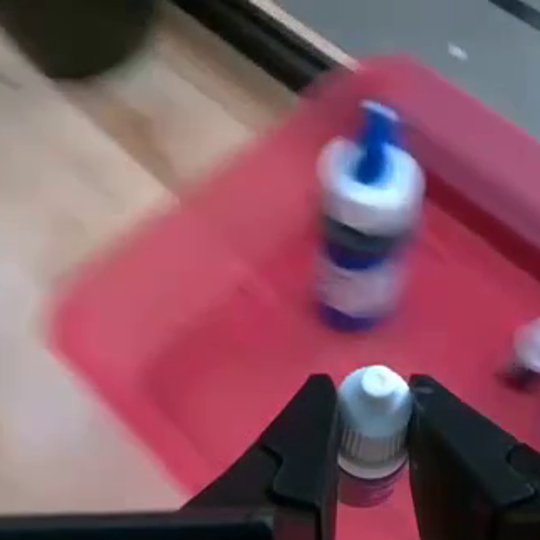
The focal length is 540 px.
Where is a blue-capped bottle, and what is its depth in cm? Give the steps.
Pixel: (371, 173)
Endpoints: (323, 215), (417, 216)
Apparent span = sqrt((417 - 323)^2 + (216 - 215)^2) = 94 px
Real span: about 3.1 cm
Depth = focal length * real span / apparent span = 540 * 3.1 / 94 = 17.8 cm
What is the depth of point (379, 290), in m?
0.215
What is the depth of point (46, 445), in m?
0.227
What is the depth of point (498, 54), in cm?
148.2
